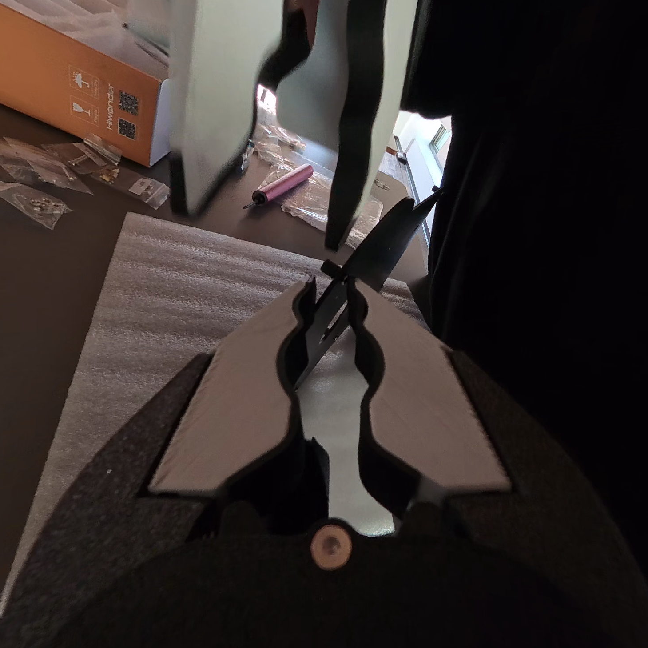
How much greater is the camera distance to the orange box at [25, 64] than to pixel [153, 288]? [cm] Approx. 4.6 cm.
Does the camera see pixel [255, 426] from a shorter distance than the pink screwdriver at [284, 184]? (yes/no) Yes.
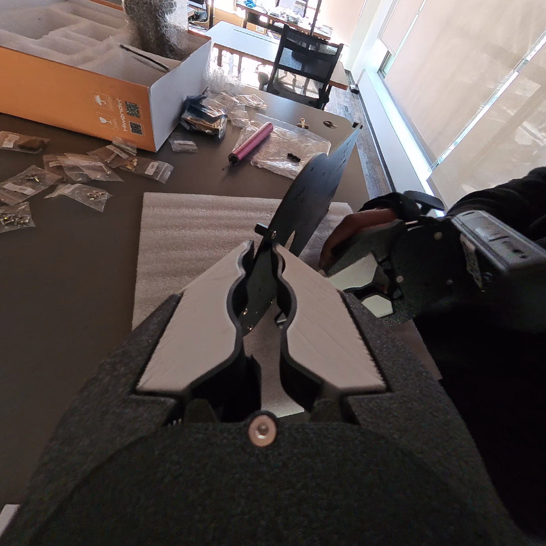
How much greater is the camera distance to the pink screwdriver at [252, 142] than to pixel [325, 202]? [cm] Approx. 18.5 cm.
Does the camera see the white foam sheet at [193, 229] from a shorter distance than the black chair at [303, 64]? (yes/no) Yes.
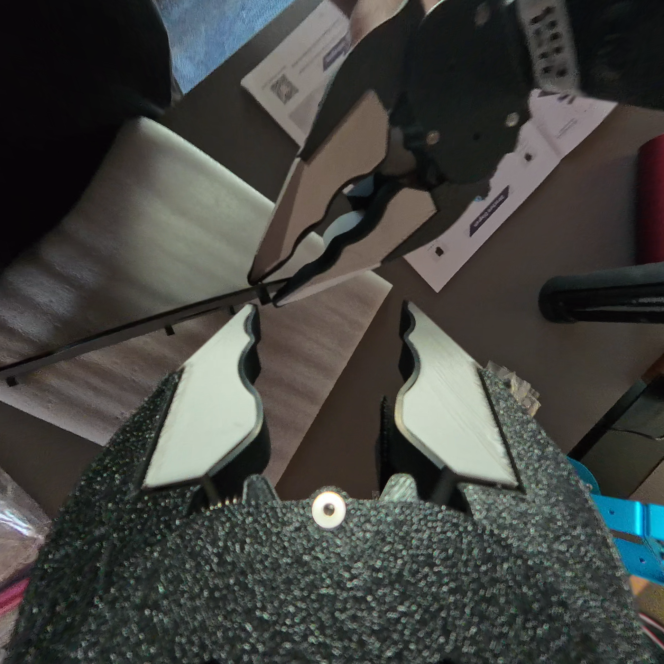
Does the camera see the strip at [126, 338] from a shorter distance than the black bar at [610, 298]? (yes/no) Yes.
